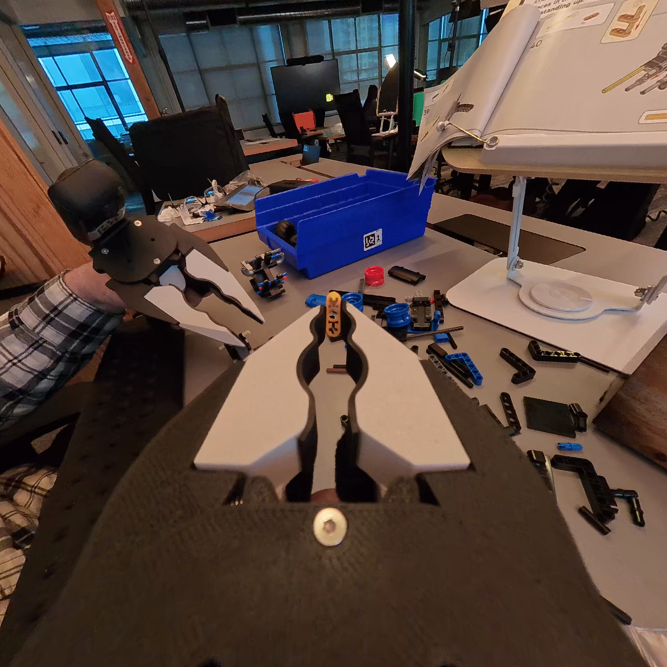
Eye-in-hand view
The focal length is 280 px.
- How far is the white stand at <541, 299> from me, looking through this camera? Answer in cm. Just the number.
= 33.9
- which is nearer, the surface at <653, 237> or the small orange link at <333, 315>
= small orange link at <333, 315>
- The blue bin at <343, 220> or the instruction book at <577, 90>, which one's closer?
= instruction book
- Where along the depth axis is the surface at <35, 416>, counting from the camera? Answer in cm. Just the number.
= 41.5
